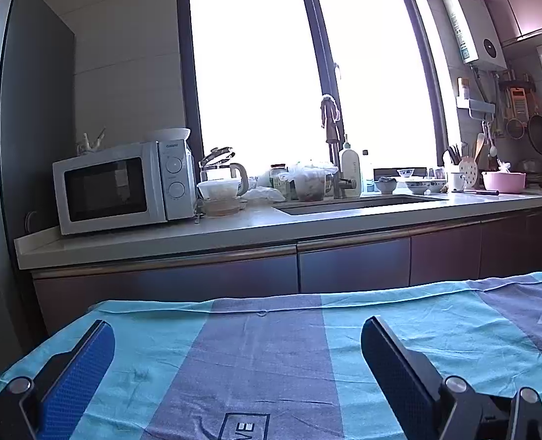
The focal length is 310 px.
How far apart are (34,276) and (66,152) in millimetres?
596

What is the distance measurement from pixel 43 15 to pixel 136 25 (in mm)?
467

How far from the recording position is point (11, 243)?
0.59m

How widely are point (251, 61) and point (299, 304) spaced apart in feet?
4.14

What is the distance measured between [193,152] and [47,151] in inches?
24.58

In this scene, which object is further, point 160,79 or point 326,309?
point 160,79

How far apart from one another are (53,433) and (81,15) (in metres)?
1.66

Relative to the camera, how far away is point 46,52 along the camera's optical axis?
0.77 metres

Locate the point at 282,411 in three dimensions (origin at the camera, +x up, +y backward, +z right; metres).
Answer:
(-0.166, -0.229, 0.014)

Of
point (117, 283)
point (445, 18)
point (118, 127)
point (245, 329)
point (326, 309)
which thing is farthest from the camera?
point (445, 18)

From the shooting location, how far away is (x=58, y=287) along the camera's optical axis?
0.64 m

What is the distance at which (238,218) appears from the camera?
2.991 feet

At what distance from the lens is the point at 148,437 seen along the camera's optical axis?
0.19 metres

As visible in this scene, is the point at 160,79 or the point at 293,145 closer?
the point at 160,79

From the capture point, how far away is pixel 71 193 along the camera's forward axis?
80.9 centimetres

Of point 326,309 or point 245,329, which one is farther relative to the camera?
point 326,309

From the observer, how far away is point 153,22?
3.621ft

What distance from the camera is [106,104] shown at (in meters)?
1.11

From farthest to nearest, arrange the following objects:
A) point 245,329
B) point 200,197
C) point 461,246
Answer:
point 200,197
point 461,246
point 245,329

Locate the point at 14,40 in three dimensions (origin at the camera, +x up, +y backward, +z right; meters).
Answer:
(0.576, -0.551, -0.752)

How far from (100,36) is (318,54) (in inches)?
41.60

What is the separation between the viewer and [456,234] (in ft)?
2.71

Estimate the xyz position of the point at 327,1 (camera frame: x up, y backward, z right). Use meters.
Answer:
(1.214, -1.353, 0.347)
